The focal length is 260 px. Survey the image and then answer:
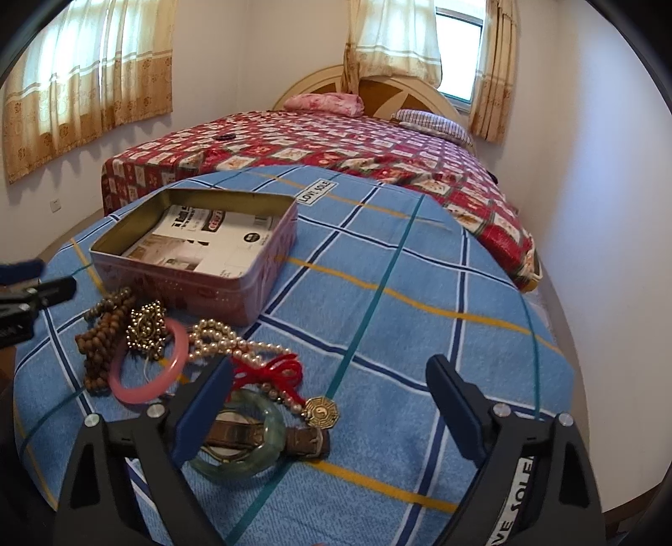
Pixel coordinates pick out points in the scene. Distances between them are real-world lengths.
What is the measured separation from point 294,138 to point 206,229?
0.61 metres

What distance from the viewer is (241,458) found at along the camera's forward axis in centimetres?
10.1

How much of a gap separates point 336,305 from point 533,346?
183 mm

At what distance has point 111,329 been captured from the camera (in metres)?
0.15

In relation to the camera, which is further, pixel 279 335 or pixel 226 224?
pixel 226 224

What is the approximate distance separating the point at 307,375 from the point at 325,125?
1.32 m

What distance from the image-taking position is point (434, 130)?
4.944 ft

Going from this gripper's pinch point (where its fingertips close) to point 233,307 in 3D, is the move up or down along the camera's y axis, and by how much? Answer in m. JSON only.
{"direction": "up", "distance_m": 0.021}

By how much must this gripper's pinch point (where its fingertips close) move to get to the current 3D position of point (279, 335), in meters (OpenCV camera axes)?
(-0.038, 0.001, 0.061)

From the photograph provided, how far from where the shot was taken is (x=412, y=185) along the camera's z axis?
47.5 centimetres

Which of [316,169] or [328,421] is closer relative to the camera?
[328,421]

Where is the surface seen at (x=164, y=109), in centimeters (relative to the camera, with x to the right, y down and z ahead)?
(-135.0, -145.8, 142.1)

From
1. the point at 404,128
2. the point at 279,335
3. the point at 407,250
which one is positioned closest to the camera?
the point at 279,335

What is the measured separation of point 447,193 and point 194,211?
47.0 cm

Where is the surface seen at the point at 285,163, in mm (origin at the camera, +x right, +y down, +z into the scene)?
(-96, -277, 527)

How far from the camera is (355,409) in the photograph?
0.15 meters

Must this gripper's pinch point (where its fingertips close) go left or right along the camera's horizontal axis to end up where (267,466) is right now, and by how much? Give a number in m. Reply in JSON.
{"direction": "left", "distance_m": 0.030}

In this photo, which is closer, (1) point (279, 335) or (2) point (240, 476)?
(2) point (240, 476)

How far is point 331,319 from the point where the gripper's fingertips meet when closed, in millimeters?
75

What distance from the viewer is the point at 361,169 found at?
1.650 ft

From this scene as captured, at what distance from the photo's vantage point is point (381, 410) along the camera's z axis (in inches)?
5.80

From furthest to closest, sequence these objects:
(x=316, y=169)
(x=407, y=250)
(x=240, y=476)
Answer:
(x=316, y=169), (x=407, y=250), (x=240, y=476)

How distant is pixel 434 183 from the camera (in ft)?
1.62

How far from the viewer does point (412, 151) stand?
850 mm

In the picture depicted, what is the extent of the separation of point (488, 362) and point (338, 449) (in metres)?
0.13

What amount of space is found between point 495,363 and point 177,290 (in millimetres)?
257

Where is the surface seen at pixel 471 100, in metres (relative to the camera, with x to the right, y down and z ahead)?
(1.218, -1.573, 1.494)
